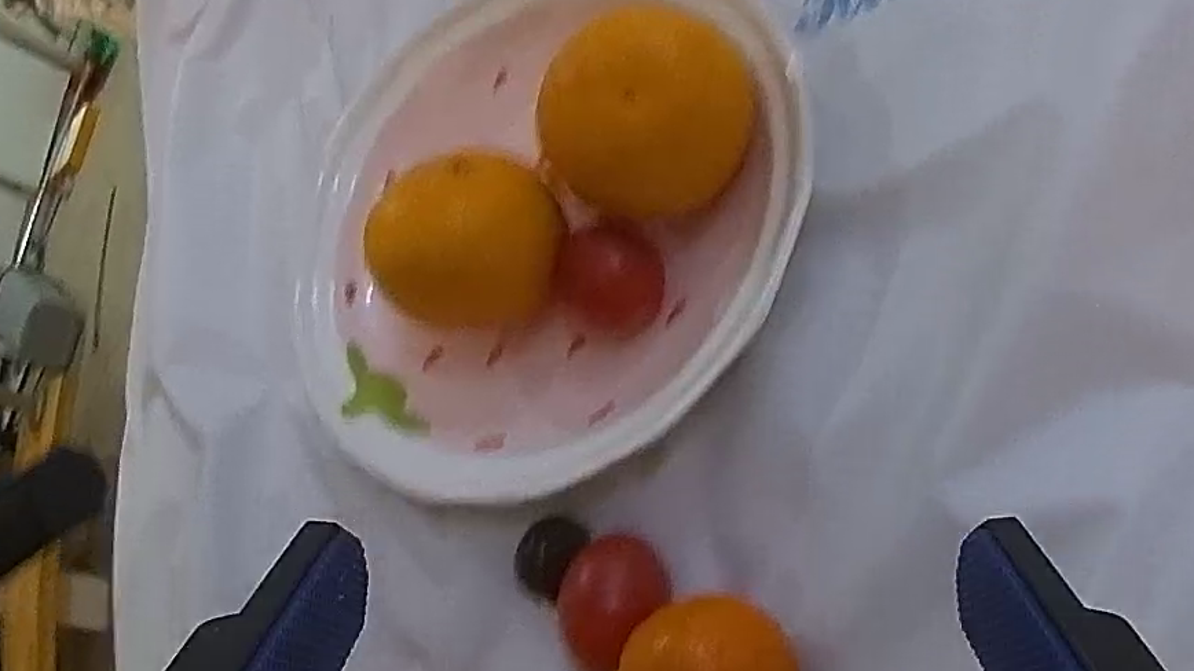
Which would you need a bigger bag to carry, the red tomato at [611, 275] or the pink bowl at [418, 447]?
the pink bowl
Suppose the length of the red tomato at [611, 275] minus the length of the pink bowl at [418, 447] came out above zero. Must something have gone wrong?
yes
